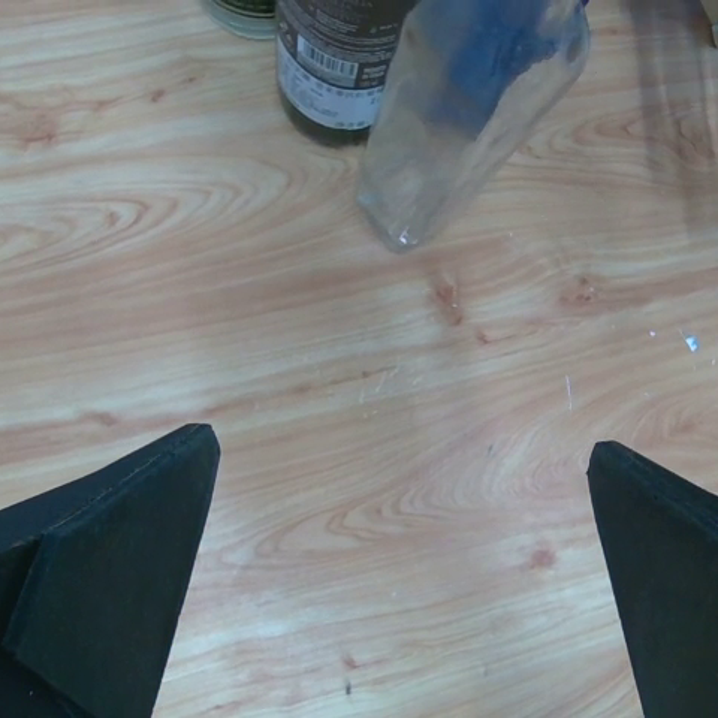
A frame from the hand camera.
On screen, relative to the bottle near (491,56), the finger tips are lower.
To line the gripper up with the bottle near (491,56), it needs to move 3 centimeters right.
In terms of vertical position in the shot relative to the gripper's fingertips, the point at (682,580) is further down.
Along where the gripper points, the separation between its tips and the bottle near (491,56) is 12 centimeters.
